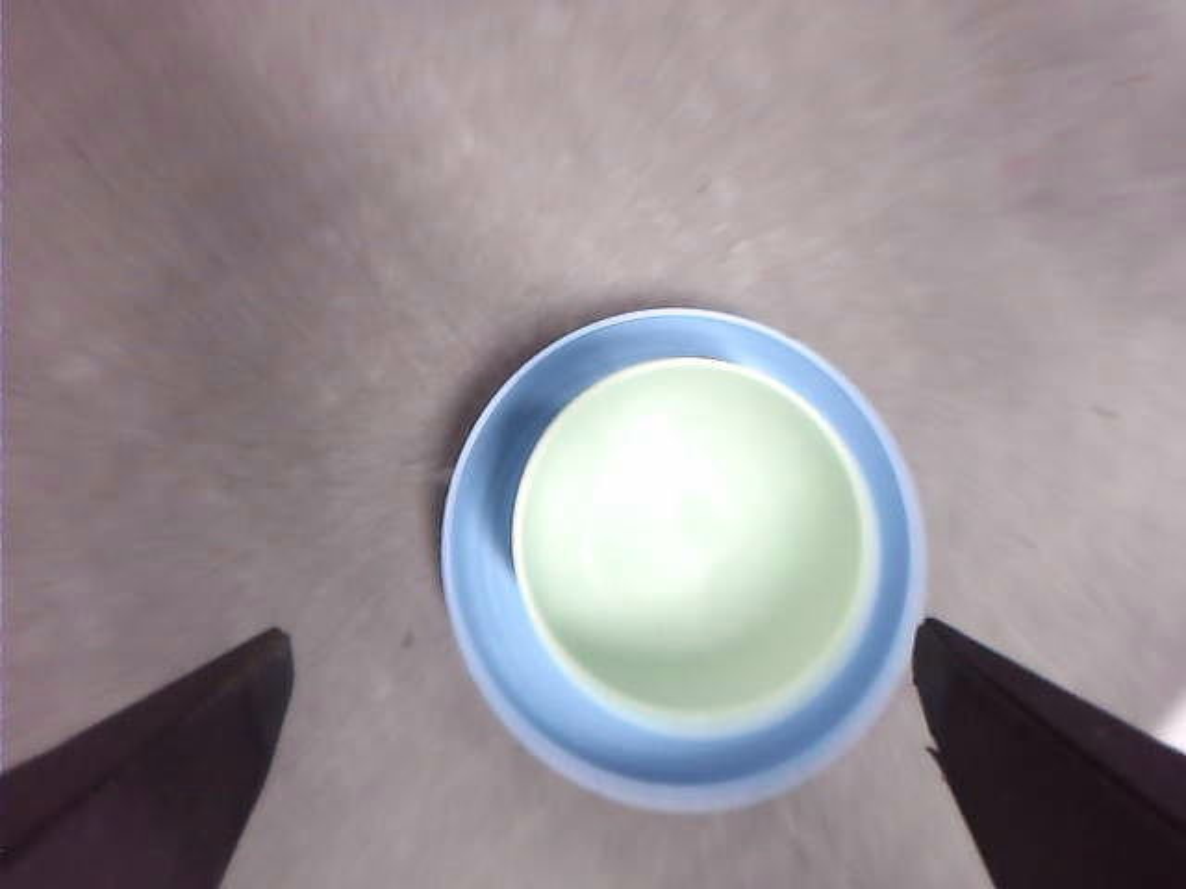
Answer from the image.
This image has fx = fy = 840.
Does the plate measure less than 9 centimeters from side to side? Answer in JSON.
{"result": false}
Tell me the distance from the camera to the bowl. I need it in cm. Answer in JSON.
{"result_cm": 36.2}
